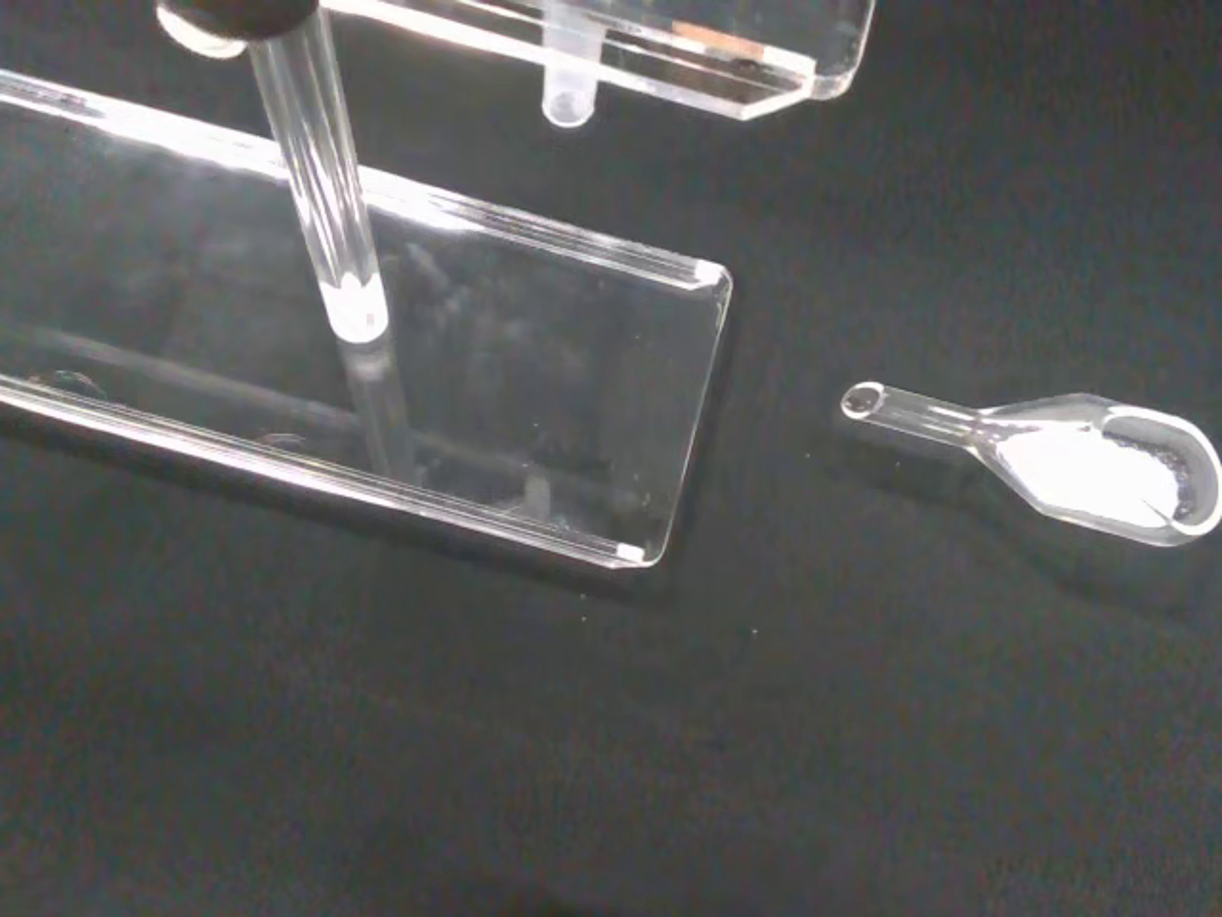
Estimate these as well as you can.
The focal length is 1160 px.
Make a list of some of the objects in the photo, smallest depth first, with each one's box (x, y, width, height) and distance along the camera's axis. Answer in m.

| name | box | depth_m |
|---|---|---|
| small plastic tube | [542, 0, 63, 130] | 0.155 |
| small plastic tube | [250, 10, 140, 334] | 0.229 |
| clear glass weighing funnel | [842, 382, 380, 164] | 0.331 |
| clear glass weighing funnel | [0, 71, 729, 496] | 0.331 |

